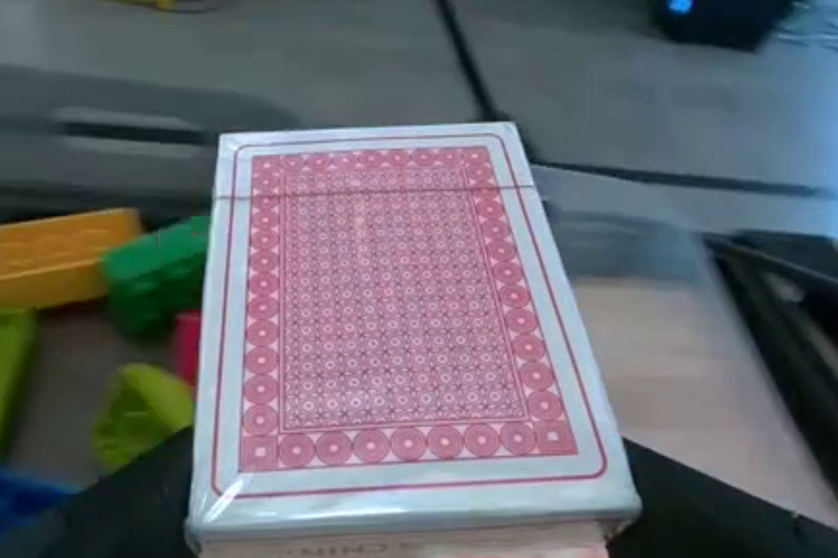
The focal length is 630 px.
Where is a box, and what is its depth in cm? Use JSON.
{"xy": [408, 421], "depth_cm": 9.7}
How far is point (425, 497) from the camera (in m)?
0.090
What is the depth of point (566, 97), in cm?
232.7
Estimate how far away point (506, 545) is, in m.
0.097
